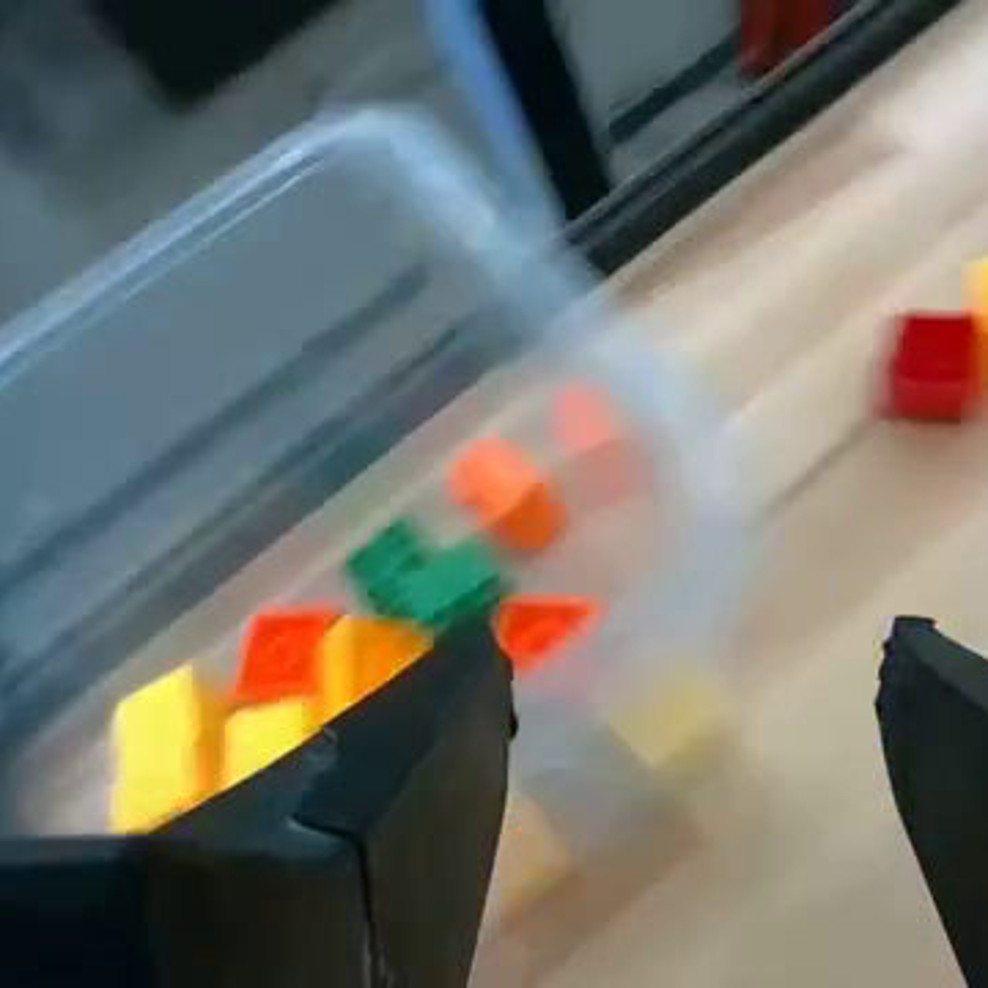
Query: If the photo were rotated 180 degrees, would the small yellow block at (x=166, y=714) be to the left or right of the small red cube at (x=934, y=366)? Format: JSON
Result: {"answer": "right"}
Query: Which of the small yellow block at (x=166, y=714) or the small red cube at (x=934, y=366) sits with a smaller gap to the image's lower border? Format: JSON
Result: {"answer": "the small yellow block"}
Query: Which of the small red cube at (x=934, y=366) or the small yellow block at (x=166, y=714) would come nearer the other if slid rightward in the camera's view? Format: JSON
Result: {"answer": "the small yellow block"}
